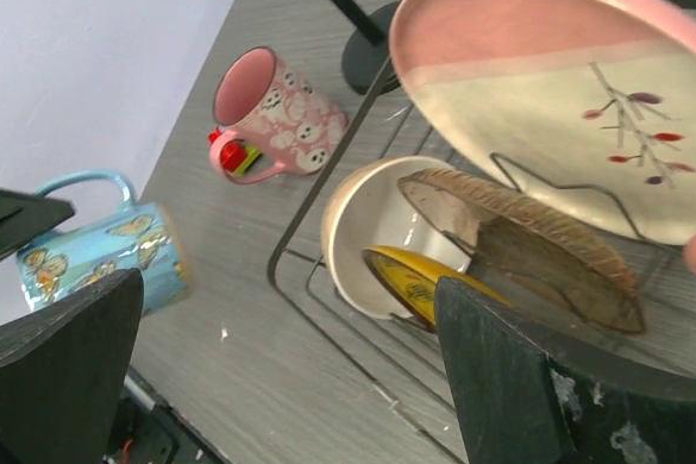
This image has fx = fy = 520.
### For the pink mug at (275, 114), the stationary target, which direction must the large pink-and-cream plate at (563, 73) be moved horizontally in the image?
left

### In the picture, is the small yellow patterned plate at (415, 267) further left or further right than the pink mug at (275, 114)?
right

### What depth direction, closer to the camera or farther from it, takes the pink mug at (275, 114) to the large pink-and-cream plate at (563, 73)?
closer

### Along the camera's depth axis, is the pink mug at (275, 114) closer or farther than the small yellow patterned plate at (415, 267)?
farther

